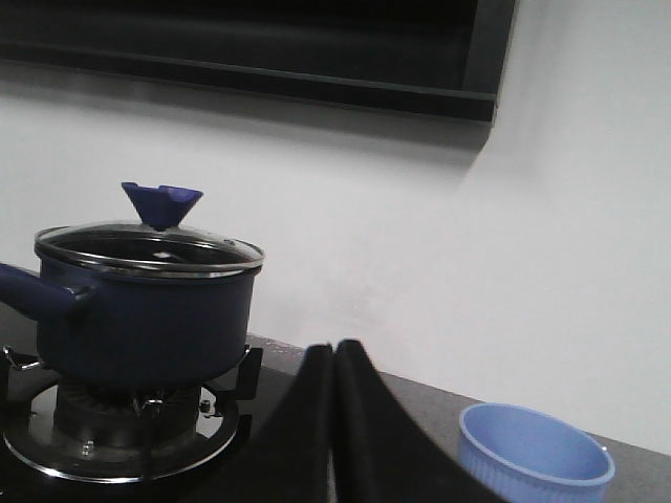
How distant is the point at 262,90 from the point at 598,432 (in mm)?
526

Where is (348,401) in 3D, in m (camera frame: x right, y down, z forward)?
(0.002, 0.028, 0.088)

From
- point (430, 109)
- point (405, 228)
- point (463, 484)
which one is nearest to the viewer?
point (463, 484)

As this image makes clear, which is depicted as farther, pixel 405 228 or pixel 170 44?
pixel 170 44

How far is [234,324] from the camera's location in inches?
15.60

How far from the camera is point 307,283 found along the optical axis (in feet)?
2.159

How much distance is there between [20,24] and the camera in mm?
734

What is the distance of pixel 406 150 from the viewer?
23.62 inches

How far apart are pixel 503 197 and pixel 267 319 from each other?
1.102 ft

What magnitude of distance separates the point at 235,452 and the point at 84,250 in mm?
186

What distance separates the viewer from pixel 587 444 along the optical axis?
0.303 metres

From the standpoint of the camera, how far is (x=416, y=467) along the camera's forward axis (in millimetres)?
64

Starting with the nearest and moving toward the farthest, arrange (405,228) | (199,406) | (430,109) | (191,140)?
(199,406) → (430,109) → (405,228) → (191,140)

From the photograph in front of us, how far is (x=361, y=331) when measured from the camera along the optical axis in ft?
2.100

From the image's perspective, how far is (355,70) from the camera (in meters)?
0.571

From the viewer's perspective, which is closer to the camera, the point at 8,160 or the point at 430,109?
the point at 430,109

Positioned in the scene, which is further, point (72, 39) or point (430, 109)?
point (72, 39)

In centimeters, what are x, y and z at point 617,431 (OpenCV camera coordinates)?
(29.5, 20.3, 55.1)

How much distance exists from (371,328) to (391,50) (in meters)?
0.325

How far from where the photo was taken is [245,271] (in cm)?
39.1

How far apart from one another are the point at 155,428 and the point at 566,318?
1.390ft

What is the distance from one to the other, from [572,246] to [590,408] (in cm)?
17.6

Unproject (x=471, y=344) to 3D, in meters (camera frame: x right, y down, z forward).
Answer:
(0.152, 0.120, 0.595)
